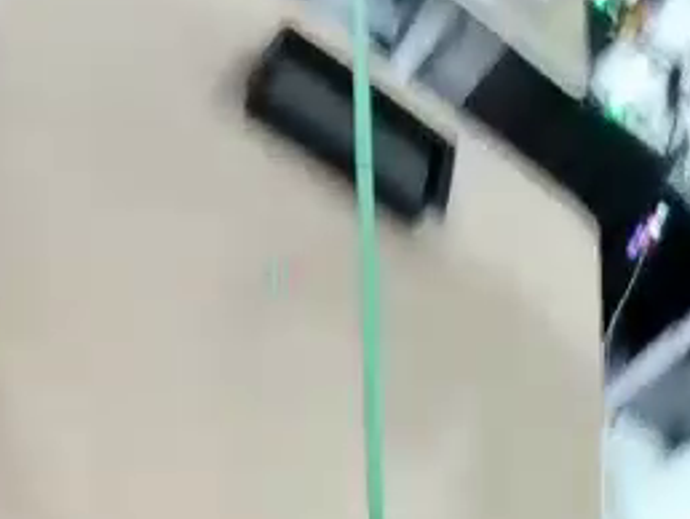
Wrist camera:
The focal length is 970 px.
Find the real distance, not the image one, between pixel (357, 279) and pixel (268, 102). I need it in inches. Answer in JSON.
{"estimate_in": 6.2}

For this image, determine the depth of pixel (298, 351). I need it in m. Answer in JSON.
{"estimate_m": 0.591}

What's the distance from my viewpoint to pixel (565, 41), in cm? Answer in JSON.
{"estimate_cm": 197.1}

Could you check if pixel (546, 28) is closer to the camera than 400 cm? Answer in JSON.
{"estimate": true}

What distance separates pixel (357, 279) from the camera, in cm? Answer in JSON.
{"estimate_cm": 67.9}

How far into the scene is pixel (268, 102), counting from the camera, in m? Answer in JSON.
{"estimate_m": 0.732}

